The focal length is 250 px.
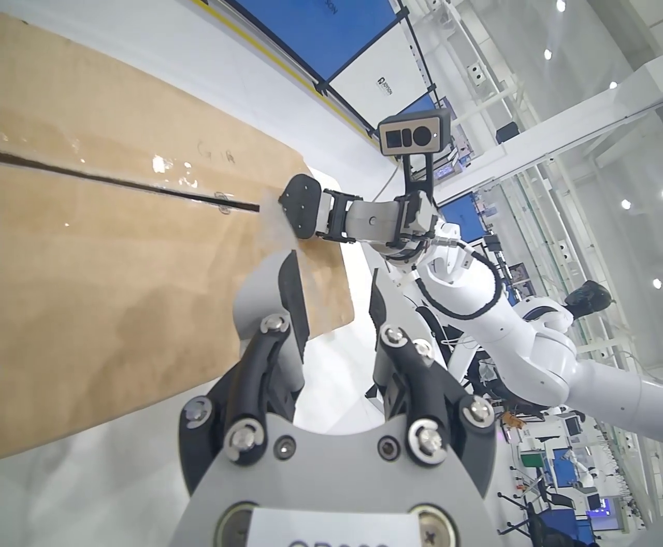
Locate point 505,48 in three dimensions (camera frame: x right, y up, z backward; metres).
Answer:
(3.213, 4.315, -4.319)

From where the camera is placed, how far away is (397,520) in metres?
0.046

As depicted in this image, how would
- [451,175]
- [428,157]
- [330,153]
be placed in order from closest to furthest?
[428,157] < [330,153] < [451,175]

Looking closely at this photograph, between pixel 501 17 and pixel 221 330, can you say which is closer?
pixel 221 330

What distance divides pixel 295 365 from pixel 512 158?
614.1cm

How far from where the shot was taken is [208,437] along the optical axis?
0.063 meters

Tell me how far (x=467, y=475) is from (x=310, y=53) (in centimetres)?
318.3

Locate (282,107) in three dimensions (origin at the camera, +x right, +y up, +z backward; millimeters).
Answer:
(-464, 1395, -2023)

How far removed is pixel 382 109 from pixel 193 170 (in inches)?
158.26

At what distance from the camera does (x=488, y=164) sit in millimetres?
4964

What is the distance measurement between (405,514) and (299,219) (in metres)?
0.217

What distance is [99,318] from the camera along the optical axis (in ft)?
0.373

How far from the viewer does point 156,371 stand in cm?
12.6

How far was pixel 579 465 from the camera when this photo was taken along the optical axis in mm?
3367

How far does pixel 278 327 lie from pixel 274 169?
0.227m

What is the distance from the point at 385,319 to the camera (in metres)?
0.096

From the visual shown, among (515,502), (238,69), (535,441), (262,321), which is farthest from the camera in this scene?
(535,441)

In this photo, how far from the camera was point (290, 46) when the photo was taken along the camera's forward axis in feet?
7.244

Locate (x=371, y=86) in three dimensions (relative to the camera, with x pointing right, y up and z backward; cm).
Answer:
(41.8, 231.6, -296.7)

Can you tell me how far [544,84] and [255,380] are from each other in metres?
6.710

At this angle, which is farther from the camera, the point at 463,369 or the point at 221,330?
the point at 463,369

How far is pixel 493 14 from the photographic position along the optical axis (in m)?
4.189

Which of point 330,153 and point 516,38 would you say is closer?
point 330,153
